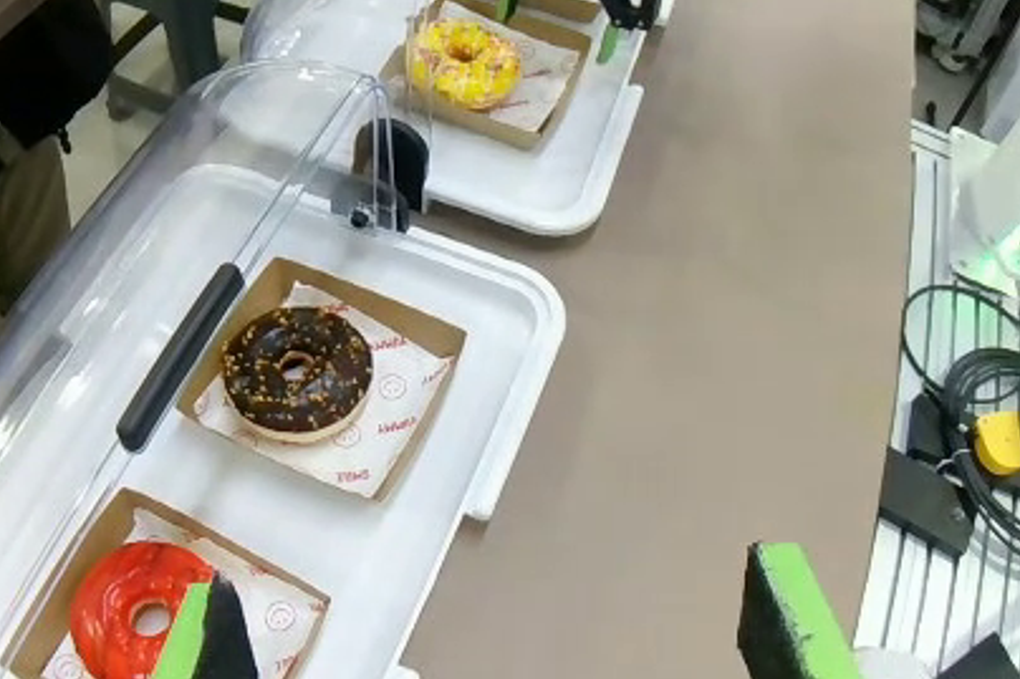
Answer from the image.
Input: For moving the red donut seen at (x=152, y=571) to the cardboard tray seen at (x=427, y=331), state the direction in the image: up or down.
Output: Up
Input: How do I get the red donut seen at (x=152, y=571) to the location of the chocolate donut seen at (x=299, y=369)? Answer in camera directions: left/right, up/down, forward/back.
Output: Right by 7.6 centimetres, up by 11.0 centimetres, forward by 7.9 centimetres
Input: left or right: which way does the cardboard tray seen at (x=427, y=331) go to reach the red donut seen at (x=152, y=571)?
Output: Left
